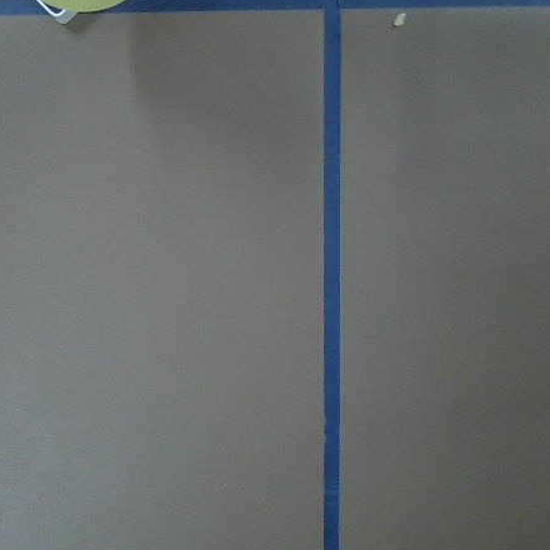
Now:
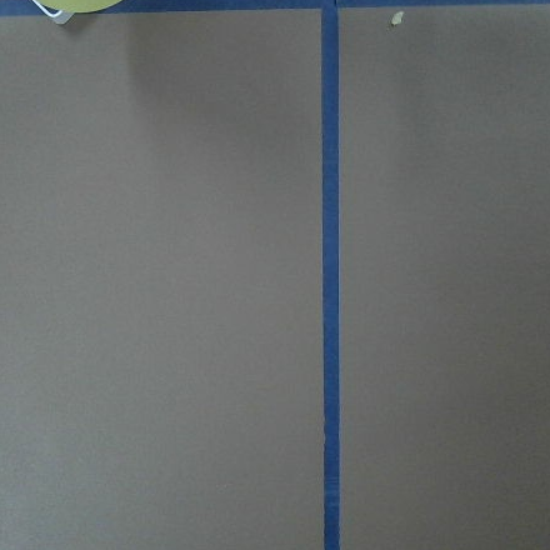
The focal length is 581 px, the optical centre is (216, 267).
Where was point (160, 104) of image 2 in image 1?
[162, 103]
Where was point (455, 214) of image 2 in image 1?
[456, 215]
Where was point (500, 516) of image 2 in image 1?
[499, 517]
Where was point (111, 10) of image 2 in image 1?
[114, 10]
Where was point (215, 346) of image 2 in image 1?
[216, 346]
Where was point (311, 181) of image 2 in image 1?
[313, 182]
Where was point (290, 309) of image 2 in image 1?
[291, 309]
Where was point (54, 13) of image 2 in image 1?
[57, 12]
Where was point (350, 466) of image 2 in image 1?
[350, 466]
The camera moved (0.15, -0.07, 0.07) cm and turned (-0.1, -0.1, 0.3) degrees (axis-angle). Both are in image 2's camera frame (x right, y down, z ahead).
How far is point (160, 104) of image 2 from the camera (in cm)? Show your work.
Match in image 1: (162, 103)
Lens distortion: small
Without the rotation = (162, 103) rotated by (0.1, 0.1, -0.3) degrees = (162, 102)
Disparity in x = 162 - 160 = 2 px, too small to triangulate
Estimated depth ~ 34.4 cm
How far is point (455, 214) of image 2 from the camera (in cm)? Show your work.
Match in image 1: (456, 215)
Lens distortion: small
Without the rotation = (456, 215) rotated by (0.1, 0.1, -0.3) degrees = (457, 213)
Disparity in x = 457 - 455 = 2 px, too small to triangulate
Estimated depth ~ 35.3 cm
